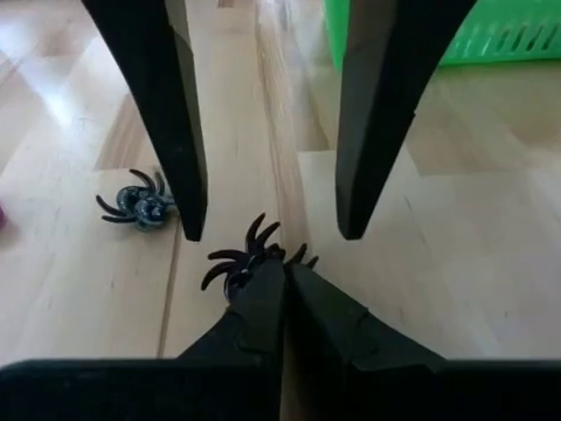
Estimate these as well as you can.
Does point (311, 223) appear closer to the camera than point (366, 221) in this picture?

no

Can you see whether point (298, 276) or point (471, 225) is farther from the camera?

point (471, 225)

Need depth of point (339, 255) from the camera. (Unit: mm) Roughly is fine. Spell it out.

one hundred twenty millimetres

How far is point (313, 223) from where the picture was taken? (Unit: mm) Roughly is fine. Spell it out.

one hundred twenty-nine millimetres

